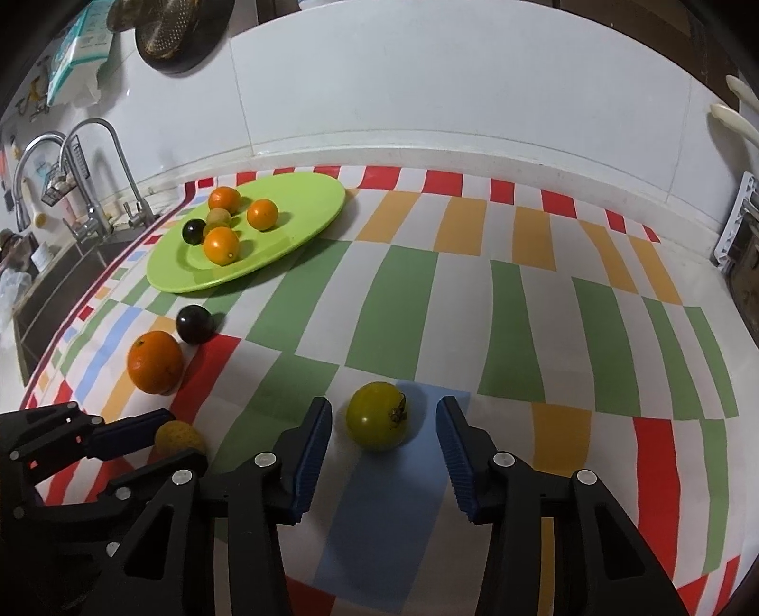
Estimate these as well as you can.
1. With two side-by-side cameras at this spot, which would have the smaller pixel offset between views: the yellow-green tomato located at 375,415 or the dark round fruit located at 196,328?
the dark round fruit
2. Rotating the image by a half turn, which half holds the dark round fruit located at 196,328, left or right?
right
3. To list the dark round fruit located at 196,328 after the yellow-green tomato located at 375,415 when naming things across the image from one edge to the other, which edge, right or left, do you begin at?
right
